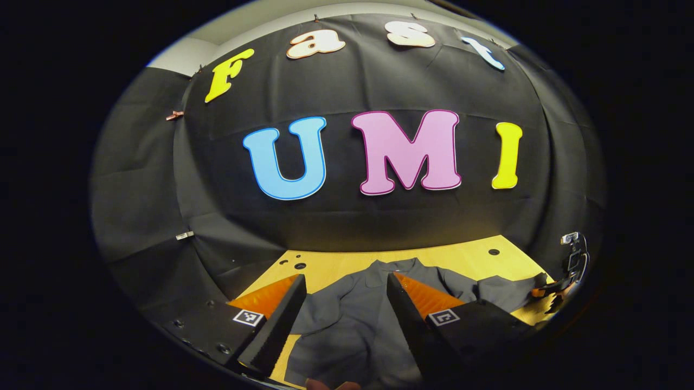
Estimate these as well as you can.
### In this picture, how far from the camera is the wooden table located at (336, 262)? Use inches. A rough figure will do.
around 27 inches

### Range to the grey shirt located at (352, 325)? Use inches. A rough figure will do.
around 13 inches

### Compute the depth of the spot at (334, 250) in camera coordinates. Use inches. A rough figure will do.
around 30 inches

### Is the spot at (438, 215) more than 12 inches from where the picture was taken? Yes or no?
yes

